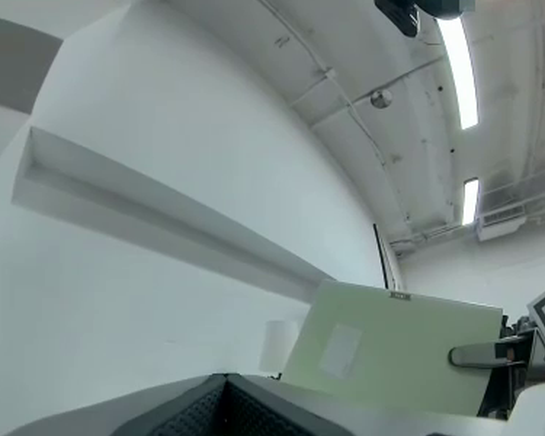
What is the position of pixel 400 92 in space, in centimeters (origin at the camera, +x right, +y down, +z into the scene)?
(140.5, -137.8, 223.6)

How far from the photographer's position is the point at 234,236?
918mm

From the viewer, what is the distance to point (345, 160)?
274.5 cm

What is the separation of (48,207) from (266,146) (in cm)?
113.6

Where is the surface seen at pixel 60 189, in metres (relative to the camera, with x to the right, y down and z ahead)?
(-0.625, -0.120, 0.483)

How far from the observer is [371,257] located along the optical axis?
2.532 meters

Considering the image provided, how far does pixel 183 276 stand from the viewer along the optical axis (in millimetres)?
722

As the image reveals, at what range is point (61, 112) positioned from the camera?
42.7cm

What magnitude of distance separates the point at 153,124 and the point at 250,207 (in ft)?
1.627

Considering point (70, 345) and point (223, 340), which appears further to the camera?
point (223, 340)

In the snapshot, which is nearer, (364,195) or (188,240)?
(188,240)

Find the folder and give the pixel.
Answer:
(398,349)

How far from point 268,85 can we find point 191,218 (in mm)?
1686

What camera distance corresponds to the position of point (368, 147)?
256.8 centimetres

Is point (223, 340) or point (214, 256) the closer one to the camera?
point (223, 340)

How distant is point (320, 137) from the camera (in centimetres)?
246.5

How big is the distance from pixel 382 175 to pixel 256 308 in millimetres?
2700

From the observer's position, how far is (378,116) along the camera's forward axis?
8.164ft
